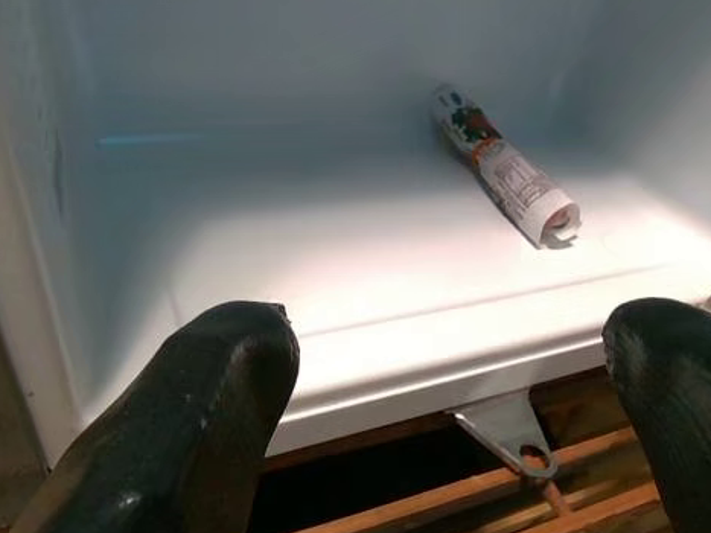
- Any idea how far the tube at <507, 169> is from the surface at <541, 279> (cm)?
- 7.2 centimeters
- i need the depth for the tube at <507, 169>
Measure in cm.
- 35.7 centimeters
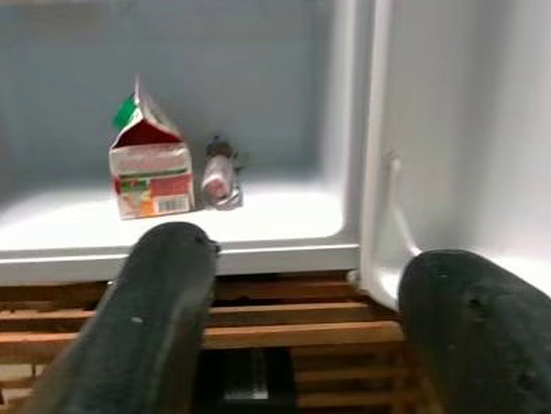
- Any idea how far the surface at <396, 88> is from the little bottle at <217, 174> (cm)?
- 24.8 centimeters
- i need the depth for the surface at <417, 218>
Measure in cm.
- 33.3 centimeters
